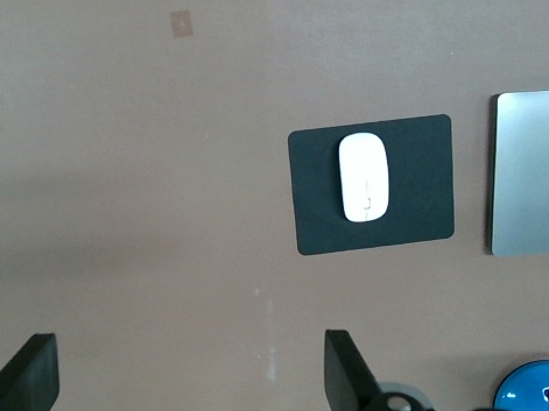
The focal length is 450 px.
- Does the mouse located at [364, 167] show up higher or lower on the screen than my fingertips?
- Higher
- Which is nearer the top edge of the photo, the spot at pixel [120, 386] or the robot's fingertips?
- The robot's fingertips
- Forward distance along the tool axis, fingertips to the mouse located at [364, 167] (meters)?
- ~0.394 meters
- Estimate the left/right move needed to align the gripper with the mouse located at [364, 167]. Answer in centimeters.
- Right 18.5 centimeters
